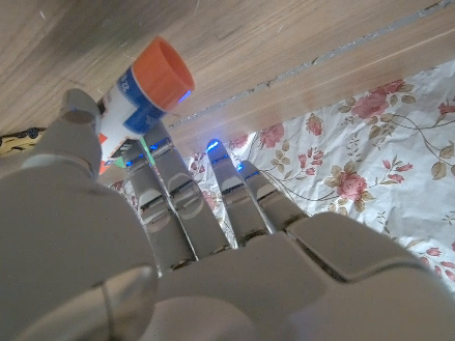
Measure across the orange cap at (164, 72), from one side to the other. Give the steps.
Real size ~ 2.4 cm
Edge pixels: (145, 92), (180, 57)
Apparent size = sqrt((180 - 145)**2 + (92 - 57)**2) = 49 px
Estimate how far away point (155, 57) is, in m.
0.100
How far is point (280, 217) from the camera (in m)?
0.109
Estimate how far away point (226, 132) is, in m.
0.520
